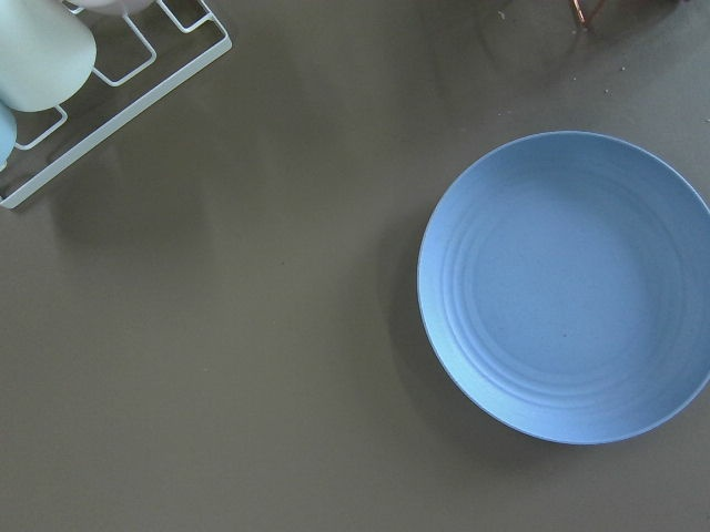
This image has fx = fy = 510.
What is the distance between the camera and point (387,190)? No need to be exact. Tell me briefly. Close to 41 centimeters.
I'm checking: point (690,216) further than 90 centimeters from the camera? Yes or no? No.
Measure how far point (707,21) and point (229,248) are from each other. No need to be exact. Tell me briefly. approx 43 centimeters
What is the depth value of point (232,71)? No need to be exact. Tell me briefly. Close to 43 centimeters.
what is distance between point (232,71) and point (387,190)
No need to be exact. Tell me briefly. Close to 16 centimeters.
Work out how far point (229,248) is from the camera's viewpoint. No need to be exact. Answer in a sentence. That's 41 centimeters.
What's the range from the camera to point (184,99)? No need to be exact. Answer in a sentence. Its depth is about 42 centimeters.
I need to know: is point (707,21) over 18 centimeters from the camera? Yes or no? Yes.
